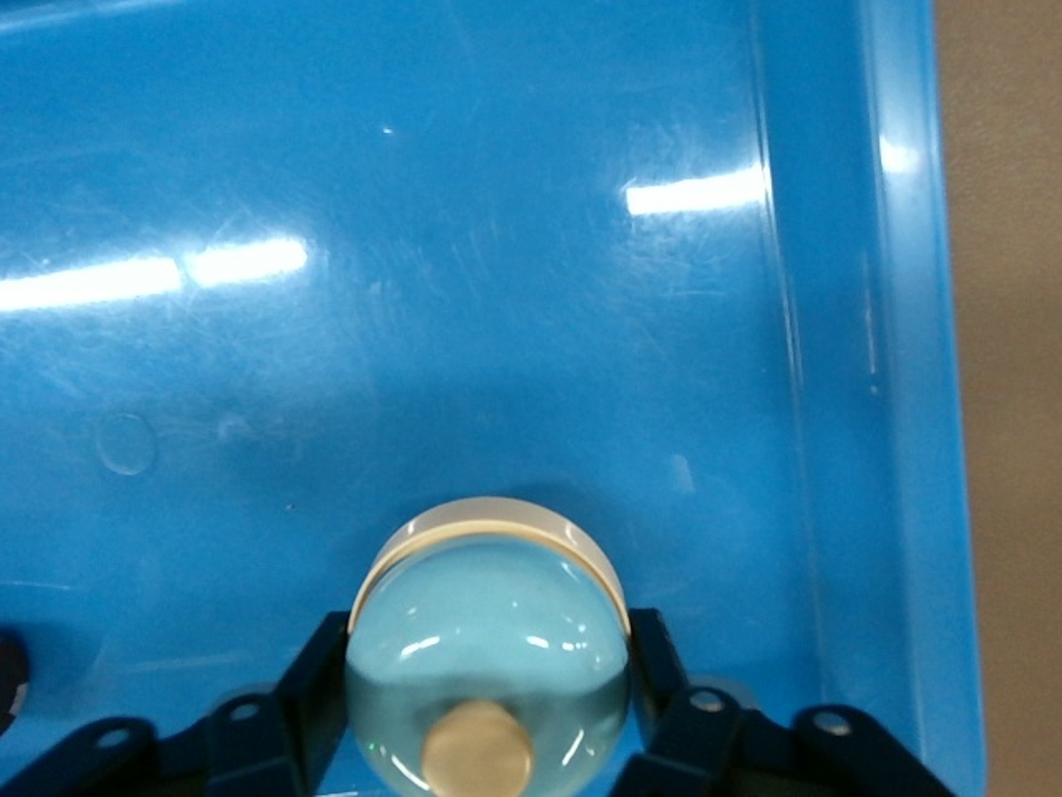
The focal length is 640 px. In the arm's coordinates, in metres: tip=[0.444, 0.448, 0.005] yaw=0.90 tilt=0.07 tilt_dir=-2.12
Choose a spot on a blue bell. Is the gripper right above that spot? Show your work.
Blue bell: at (490, 640)
Where the gripper would land: (492, 634)
Offset right in the image ≈ 0.006 m
Offset up in the image ≈ 0.023 m
Image right, in the arm's axes = (cos(yaw), sin(yaw)) = (cos(0.90), sin(0.90)) = (0.622, 0.783)
Image up, in the arm's axes = (-sin(yaw), cos(yaw)) = (-0.783, 0.622)
Move = offset right × image right + offset up × image up = 0.006 × (0.622, 0.783) + 0.023 × (-0.783, 0.622) = (-0.014, 0.019) m
New position = tip + move = (0.444, 0.448) + (-0.014, 0.019) = (0.430, 0.467) m
Distance to move = √((-0.014)² + 0.019²) = 0.024 m
Lined up (within 0.02 m)? 0.024 ≥ 0.02, so no
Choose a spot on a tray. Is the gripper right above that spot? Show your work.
Tray: at (498, 216)
Where the gripper would land: (492, 634)
Offset right in the image ≈ 0.003 m
Offset up in the image ≈ 0.104 m
Image right, in the arm's axes = (cos(yaw), sin(yaw)) = (cos(0.90), sin(0.90)) = (0.622, 0.783)
Image up, in the arm's axes = (-sin(yaw), cos(yaw)) = (-0.783, 0.622)
Move = offset right × image right + offset up × image up = 0.003 × (0.622, 0.783) + 0.104 × (-0.783, 0.622) = (-0.080, 0.067) m
New position = tip + move = (0.444, 0.448) + (-0.080, 0.067) = (0.364, 0.515) m
Distance to move = √((-0.080)² + 0.067²) = 0.104 m
Lined up (within 0.02 m)? 0.104 ≥ 0.02, so no
